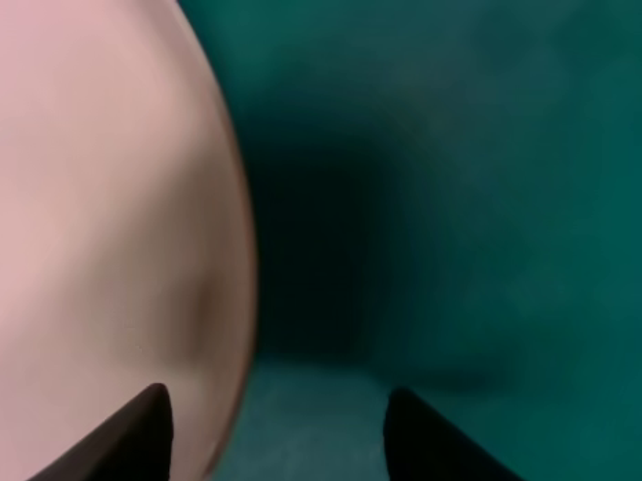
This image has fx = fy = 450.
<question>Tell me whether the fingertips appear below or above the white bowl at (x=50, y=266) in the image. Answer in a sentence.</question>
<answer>In the image, the fingertips are below the white bowl at (x=50, y=266).</answer>
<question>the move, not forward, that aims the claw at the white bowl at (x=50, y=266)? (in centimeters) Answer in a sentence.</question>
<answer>Before approaching the white bowl at (x=50, y=266), the arm must first move 5.6 centimetres left and 2.1 centimetres up.</answer>
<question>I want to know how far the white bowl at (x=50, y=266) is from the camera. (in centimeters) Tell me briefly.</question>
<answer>The depth of the white bowl at (x=50, y=266) is 10.9 centimetres.</answer>
